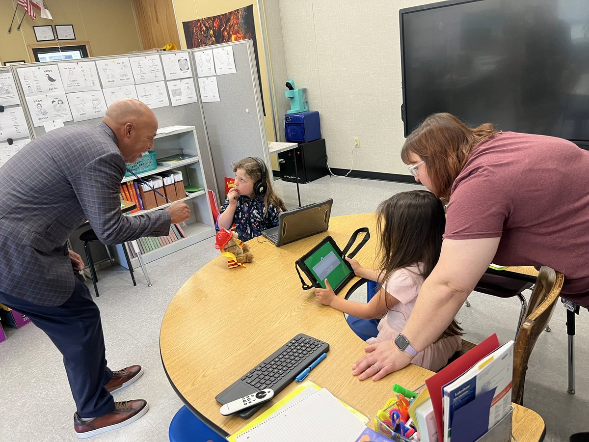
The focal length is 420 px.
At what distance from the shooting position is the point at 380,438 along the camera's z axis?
32.4 inches

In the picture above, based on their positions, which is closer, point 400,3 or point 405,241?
point 405,241

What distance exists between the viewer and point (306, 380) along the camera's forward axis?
113cm

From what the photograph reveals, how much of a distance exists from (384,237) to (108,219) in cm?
103

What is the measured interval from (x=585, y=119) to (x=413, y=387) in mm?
2530

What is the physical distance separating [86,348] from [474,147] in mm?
1701

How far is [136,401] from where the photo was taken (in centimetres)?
203

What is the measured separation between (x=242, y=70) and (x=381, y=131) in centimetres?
187

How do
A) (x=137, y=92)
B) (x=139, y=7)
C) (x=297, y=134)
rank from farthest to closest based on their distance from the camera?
(x=139, y=7), (x=297, y=134), (x=137, y=92)

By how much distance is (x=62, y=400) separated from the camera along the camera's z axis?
86.2 inches

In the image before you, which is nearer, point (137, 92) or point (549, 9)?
point (549, 9)

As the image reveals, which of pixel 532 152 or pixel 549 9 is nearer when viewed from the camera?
pixel 532 152

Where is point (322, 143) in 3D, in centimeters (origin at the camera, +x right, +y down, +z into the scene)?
(36, -100, 542)

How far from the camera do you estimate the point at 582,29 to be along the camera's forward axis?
2621 millimetres

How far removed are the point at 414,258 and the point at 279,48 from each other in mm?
4656

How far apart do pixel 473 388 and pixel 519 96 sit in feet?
9.38

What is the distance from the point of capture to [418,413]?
0.72 meters

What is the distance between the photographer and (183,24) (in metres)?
6.04

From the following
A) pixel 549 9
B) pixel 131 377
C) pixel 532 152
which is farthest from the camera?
pixel 549 9

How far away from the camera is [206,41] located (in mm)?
5711

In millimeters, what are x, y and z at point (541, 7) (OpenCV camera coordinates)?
(1605, -1388, 2736)

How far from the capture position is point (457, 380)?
677 mm

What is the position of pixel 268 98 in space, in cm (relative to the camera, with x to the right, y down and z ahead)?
(-34, -158, 544)
